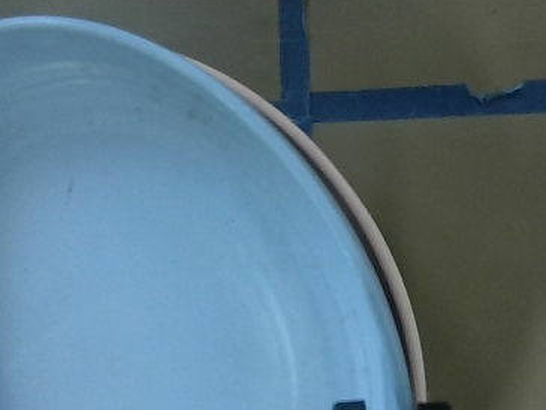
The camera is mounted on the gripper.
1. Tell me how far into the scene the point at [459, 108] sits, measured from the camera. Measure in m. Return JSON.
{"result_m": 0.204}
2. The point at [500, 406] is how far from the camera, in m? Return JSON.
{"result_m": 0.203}
3. Tell me the distance between the point at [409, 165] and the point at [500, 406]. Measure in m. Return JSON.
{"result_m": 0.078}
4. What is the depth value of the point at [397, 132], in m? Return JSON.
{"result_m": 0.211}
5. whats closer to the camera the point at [287, 20] or the point at [376, 325]
Return JSON.
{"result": "point at [376, 325]"}
6. What's the camera's distance to the point at [409, 165], in m? Return JSON.
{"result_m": 0.210}
